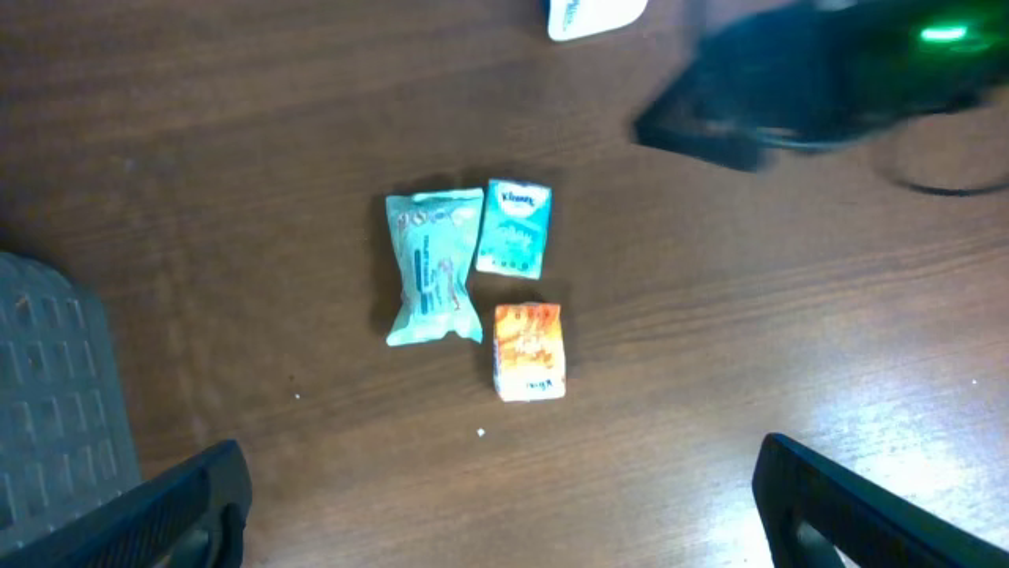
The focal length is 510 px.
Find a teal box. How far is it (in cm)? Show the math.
Pixel: (516, 229)
Endpoints: (507, 274), (521, 182)
Size in the image = √((521 - 507)² + (274 - 182)²) = 93 px
Real size ≈ 7.6 cm
Distance = focal length · real size / size in the image = 510 · 7.6 / 93 = 41.7 cm
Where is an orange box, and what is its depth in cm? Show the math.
Pixel: (528, 351)
Endpoints: (529, 303), (529, 399)
Size in the image = 399 - 303 = 96 px
Real size ≈ 7.6 cm
Distance = focal length · real size / size in the image = 510 · 7.6 / 96 = 40.4 cm
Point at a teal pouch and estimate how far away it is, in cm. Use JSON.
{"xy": [432, 264], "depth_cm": 38.9}
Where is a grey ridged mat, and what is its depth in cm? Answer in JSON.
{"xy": [46, 379], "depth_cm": 31.4}
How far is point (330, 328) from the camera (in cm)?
42.2
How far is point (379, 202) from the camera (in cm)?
43.3
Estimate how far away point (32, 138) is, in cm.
41.9
